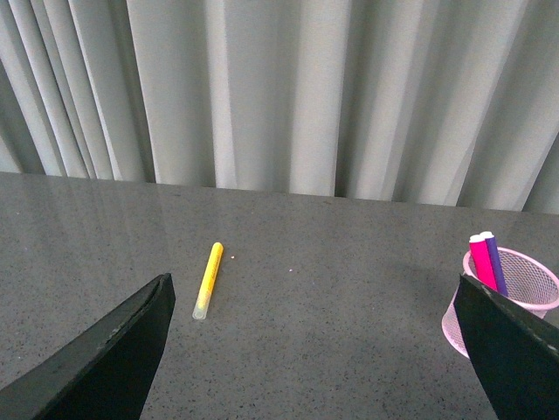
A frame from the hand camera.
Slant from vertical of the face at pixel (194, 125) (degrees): 5
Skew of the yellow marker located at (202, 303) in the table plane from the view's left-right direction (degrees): 87
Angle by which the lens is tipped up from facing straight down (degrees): 60
